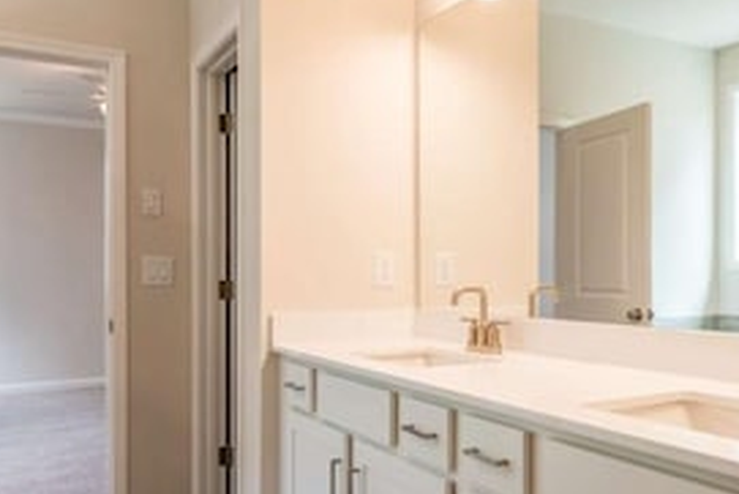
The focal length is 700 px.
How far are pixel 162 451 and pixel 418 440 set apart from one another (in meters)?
1.86

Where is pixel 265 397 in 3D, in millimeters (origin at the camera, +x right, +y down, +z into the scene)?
(-324, 489, 2275)

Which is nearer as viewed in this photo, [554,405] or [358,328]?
[554,405]

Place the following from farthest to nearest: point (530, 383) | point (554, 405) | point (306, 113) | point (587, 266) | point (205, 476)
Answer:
point (205, 476) → point (306, 113) → point (587, 266) → point (530, 383) → point (554, 405)

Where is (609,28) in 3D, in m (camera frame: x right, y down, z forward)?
(0.65, -0.58, 1.86)

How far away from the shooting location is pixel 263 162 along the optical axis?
2.27 m

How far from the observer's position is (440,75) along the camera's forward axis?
2.45 m

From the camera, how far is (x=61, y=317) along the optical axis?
6.49 meters

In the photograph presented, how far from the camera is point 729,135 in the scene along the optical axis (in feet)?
4.94

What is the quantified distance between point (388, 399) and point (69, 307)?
5.61 m

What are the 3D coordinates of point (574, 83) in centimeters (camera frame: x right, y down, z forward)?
(59, -46, 198)

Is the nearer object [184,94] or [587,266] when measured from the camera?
[587,266]

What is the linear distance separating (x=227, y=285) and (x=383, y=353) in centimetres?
117

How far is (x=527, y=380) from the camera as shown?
5.11 ft

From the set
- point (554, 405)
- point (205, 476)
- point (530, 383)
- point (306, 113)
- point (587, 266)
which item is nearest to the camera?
point (554, 405)

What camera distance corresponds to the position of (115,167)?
9.77ft

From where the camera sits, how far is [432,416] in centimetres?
147

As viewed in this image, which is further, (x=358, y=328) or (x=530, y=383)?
(x=358, y=328)

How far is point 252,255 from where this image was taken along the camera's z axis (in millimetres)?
2328

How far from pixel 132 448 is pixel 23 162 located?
4.25 metres

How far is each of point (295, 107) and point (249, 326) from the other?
0.73 meters

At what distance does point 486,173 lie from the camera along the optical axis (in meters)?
2.29

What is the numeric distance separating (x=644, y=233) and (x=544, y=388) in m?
0.55
